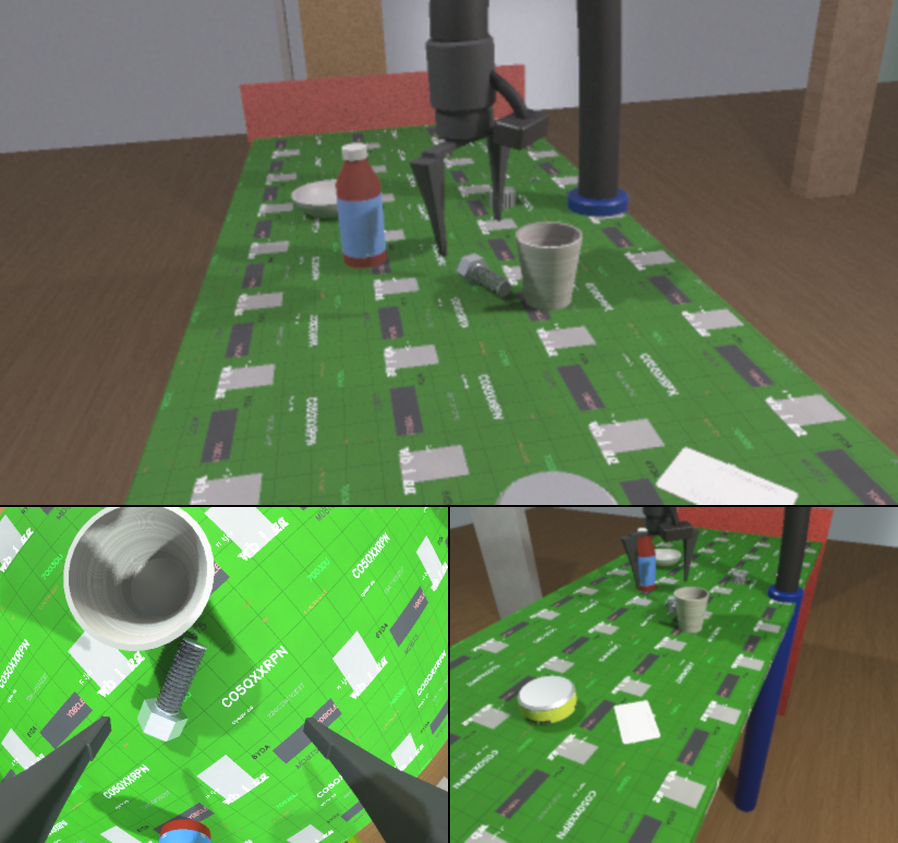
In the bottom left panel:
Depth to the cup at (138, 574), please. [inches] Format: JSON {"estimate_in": 6.5}
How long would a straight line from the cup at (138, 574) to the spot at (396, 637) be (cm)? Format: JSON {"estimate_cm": 24.5}
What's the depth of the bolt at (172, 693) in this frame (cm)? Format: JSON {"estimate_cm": 17.1}
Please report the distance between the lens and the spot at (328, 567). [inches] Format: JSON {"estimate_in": 7.2}
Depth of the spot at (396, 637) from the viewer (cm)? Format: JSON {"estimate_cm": 20.6}
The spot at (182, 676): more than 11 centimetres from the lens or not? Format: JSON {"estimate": true}
